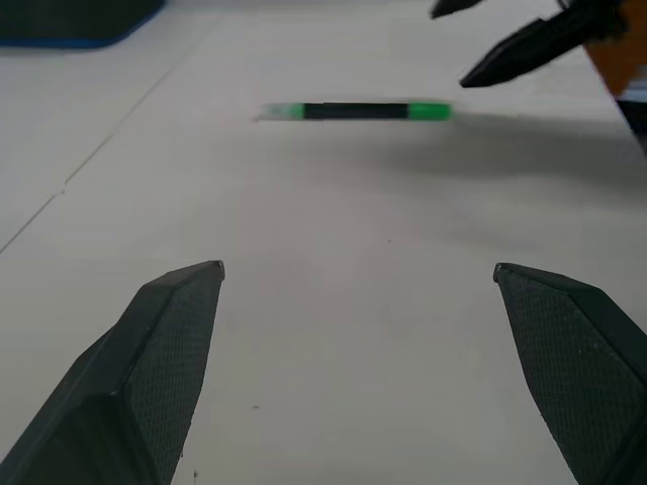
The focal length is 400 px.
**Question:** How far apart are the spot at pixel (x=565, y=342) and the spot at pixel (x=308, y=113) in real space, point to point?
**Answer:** 290 mm

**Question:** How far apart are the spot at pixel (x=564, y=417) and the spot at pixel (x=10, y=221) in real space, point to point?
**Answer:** 316 mm

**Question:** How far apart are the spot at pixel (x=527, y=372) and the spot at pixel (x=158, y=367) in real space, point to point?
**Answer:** 77 mm

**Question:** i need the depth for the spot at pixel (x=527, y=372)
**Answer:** 89 mm

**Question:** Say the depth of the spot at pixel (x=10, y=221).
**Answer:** 259 mm

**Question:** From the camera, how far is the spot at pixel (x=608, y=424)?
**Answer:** 63 mm

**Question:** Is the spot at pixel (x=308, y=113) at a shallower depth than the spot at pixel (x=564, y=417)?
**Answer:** no

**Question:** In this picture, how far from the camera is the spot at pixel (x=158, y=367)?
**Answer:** 65 mm

